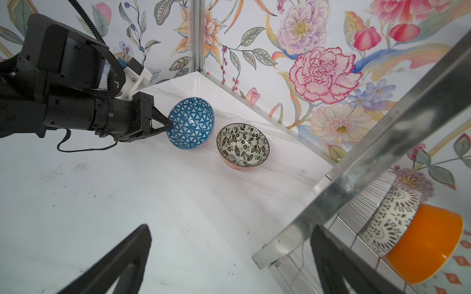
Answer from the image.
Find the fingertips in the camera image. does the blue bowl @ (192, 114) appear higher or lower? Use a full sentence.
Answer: In the camera image, the blue bowl @ (192, 114) appears higher than the fingertips.
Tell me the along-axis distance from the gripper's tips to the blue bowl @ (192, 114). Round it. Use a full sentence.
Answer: Only counting the approach direction, the blue bowl @ (192, 114) is forward of the fingertip plane by 0.31m.
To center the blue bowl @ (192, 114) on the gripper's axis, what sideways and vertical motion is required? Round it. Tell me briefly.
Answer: Shift 0.08m to the left and 0.04m down.
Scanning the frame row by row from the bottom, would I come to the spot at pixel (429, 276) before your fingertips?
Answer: Yes.
